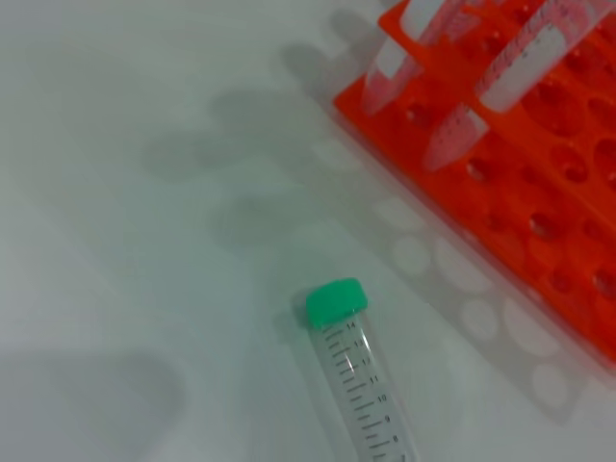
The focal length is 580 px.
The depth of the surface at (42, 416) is 16.5 cm.
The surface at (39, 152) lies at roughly 19.8 cm from the camera.
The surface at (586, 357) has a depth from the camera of 24.0 cm.
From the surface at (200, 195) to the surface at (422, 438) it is 11.4 cm.
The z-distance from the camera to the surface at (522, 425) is 21.6 cm.
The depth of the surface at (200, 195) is 21.2 cm.
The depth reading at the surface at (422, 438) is 20.0 cm.
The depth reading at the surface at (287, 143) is 23.5 cm.
